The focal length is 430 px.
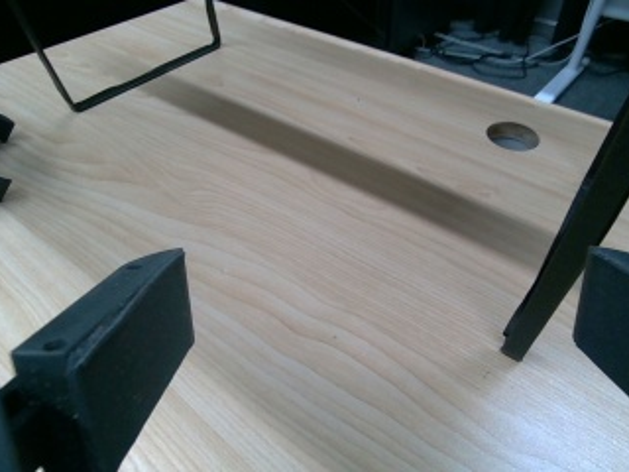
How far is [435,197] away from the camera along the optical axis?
0.344 metres

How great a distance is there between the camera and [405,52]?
1.889 metres

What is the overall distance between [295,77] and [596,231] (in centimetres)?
39.7

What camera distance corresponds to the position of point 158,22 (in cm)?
61.3

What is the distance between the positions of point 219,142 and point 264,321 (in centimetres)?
20.5

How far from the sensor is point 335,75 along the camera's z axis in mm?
492

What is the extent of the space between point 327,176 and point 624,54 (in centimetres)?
211.4

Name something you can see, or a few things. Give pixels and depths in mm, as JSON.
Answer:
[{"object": "thin black shelf leg", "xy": [606, 185], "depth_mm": 149}]

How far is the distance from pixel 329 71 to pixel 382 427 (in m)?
0.401

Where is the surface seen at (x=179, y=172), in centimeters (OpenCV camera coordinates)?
(-11.7, -5.6, 38.1)

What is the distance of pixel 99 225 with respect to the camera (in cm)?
34.0

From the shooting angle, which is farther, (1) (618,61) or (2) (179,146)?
(1) (618,61)

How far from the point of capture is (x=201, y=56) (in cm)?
53.6

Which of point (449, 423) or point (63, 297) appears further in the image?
point (63, 297)

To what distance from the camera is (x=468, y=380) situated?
0.239 m

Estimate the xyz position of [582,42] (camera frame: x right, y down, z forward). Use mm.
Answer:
(1088, -785, 1652)

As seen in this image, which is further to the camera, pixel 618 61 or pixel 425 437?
pixel 618 61

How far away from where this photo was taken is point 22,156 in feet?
1.335
